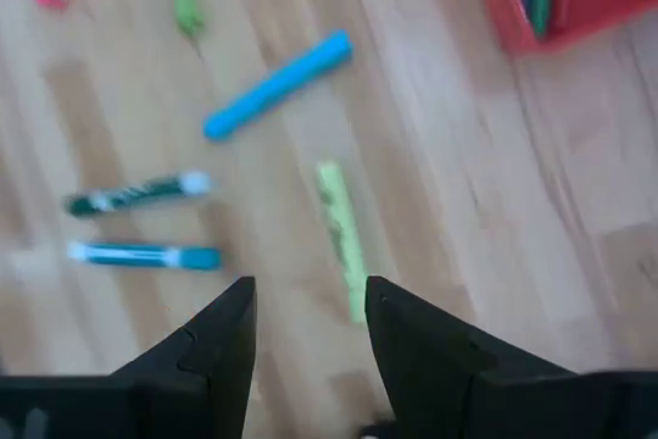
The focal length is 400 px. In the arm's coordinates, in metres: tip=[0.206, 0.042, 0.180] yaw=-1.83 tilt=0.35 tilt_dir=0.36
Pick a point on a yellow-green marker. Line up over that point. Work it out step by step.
Yellow-green marker: pixel (335, 199)
Spot straight below the gripper: (340, 229)
Error right in the image ~ -0.003 m
Error up in the image ~ 0.021 m
Image right, in the arm's axes = (cos(yaw), sin(yaw)) = (cos(-1.83), sin(-1.83)) = (-0.256, -0.967)
Image up, in the arm's axes = (-sin(yaw), cos(yaw)) = (0.967, -0.256)
Move = error right * image right + error up * image up = -0.003 * (-0.256, -0.967) + 0.021 * (0.967, -0.256) = (0.021, -0.002) m
Target = tip + move = (0.206, 0.042) + (0.021, -0.002) = (0.227, 0.040) m
Distance to move = sqrt(0.021**2 + (-0.002)**2) = 0.021 m
Lined up before moving (within 0.02 m)? 0.021 >= 0.02, so no
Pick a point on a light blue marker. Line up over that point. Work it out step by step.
Light blue marker: pixel (333, 53)
Spot straight below the gripper: (340, 229)
Error right in the image ~ -0.006 m
Error up in the image ~ 0.120 m
Image right, in the arm's axes = (cos(yaw), sin(yaw)) = (cos(-1.83), sin(-1.83)) = (-0.256, -0.967)
Image up, in the arm's axes = (-sin(yaw), cos(yaw)) = (0.967, -0.256)
Move = error right * image right + error up * image up = -0.006 * (-0.256, -0.967) + 0.120 * (0.967, -0.256) = (0.118, -0.025) m
Target = tip + move = (0.206, 0.042) + (0.118, -0.025) = (0.324, 0.017) m
Distance to move = sqrt(0.118**2 + (-0.025)**2) = 0.121 m
Lined up before moving (within 0.02 m)? 0.121 >= 0.02, so no
